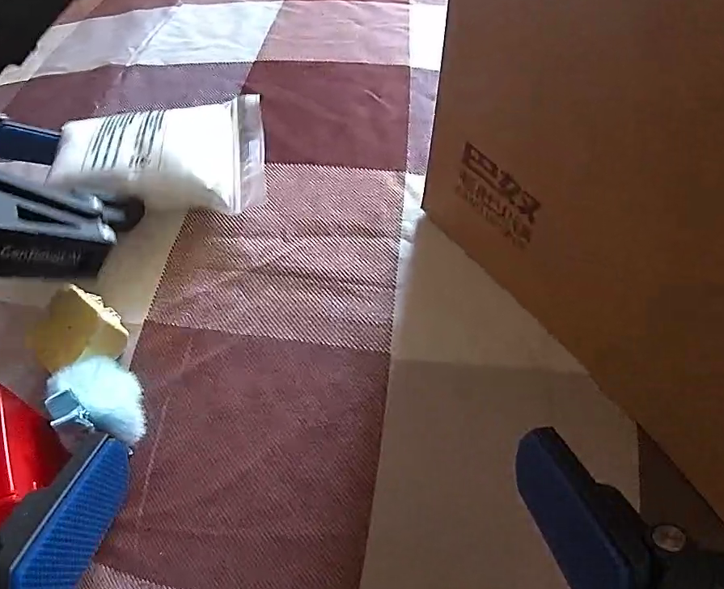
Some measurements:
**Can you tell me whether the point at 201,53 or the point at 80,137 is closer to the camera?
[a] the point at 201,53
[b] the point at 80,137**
b

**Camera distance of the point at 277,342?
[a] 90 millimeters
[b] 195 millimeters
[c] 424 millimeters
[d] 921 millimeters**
b

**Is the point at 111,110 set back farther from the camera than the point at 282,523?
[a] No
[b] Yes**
b

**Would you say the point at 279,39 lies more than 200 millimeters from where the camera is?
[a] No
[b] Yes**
b

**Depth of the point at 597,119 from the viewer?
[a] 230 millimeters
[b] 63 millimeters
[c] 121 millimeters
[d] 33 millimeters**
c

